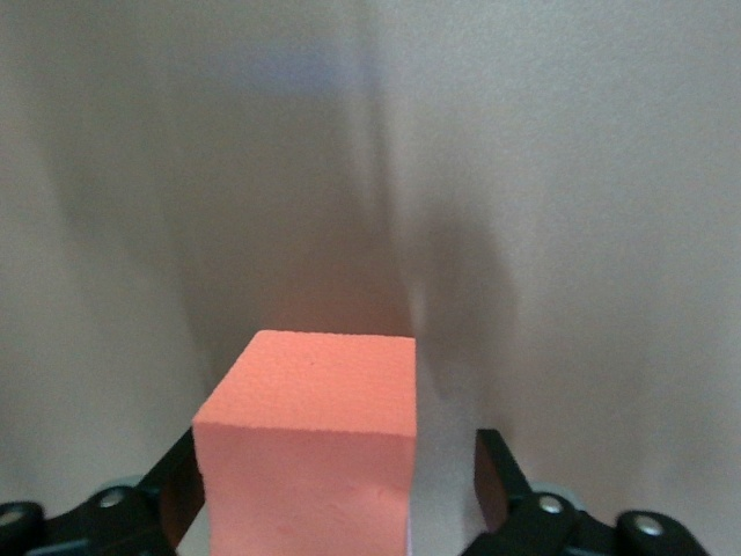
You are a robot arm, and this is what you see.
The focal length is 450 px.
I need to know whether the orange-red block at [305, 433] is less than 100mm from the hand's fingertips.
yes
